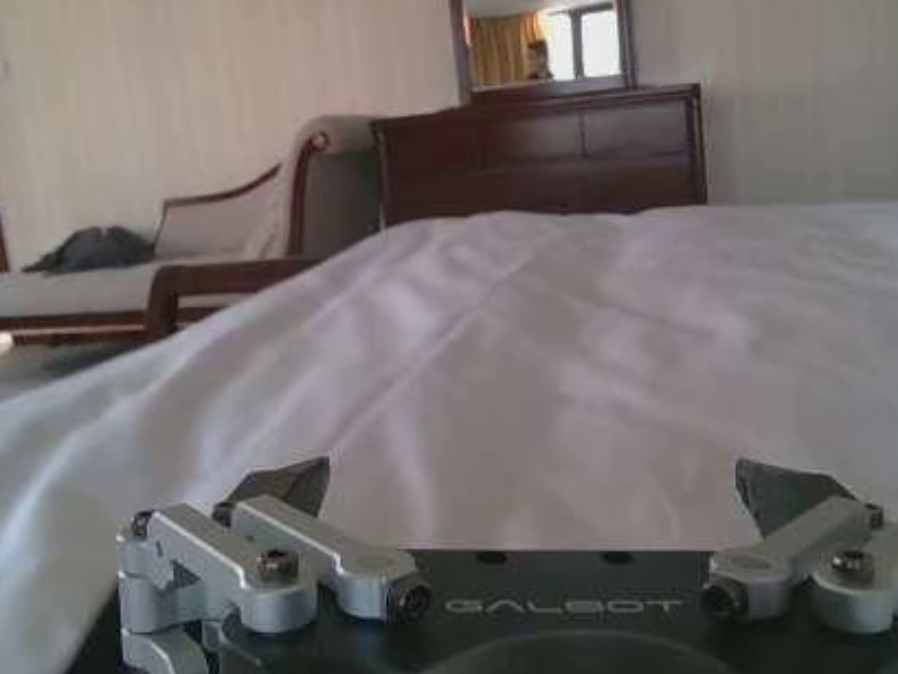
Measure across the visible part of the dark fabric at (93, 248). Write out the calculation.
True span ≈ 43.2 cm
Edges: (45, 254), (150, 242)
Span in the image = √((150 − 45)² + (254 − 242)²) = 106 px
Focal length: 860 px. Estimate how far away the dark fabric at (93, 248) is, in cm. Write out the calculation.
Depth = focal length × true span ÷ span in the image = 860 × 43.2 ÷ 106 = 350.5 cm
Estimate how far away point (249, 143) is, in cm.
377.5
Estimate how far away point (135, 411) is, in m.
0.553
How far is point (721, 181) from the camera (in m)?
3.368
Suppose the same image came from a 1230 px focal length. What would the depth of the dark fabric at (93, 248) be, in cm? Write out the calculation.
Depth = focal length × true span ÷ span in the image = 1230 × 43.2 ÷ 106 = 501.3 cm
